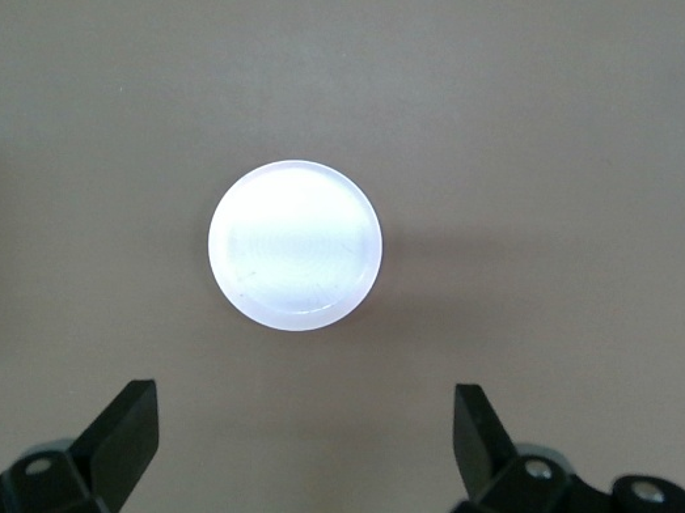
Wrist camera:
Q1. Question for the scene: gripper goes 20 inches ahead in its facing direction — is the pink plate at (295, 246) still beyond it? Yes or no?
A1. No.

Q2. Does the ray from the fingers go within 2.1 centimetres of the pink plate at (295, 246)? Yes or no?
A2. No.

